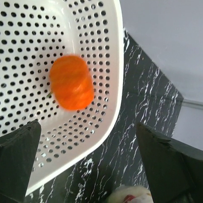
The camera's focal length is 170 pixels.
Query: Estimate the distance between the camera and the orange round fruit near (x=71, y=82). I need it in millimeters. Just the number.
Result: 208
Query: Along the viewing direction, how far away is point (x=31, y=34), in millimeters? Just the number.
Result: 221
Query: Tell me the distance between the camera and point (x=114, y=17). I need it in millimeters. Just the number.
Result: 225
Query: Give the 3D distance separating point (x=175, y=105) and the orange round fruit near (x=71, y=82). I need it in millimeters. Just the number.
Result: 668
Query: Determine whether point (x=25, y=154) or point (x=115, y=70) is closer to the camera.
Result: point (x=25, y=154)
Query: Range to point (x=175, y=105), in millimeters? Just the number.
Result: 763
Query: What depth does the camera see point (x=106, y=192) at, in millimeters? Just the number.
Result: 473
